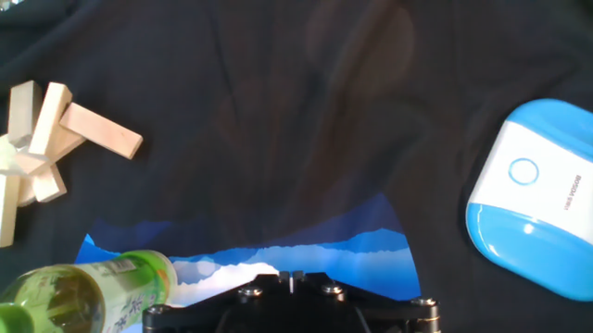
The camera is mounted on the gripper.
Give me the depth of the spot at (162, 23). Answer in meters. 0.457 m.
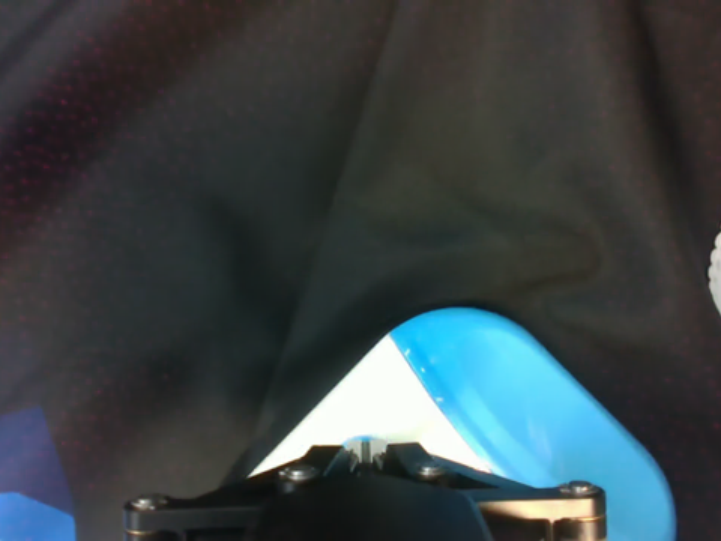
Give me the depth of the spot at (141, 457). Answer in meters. 0.285 m.
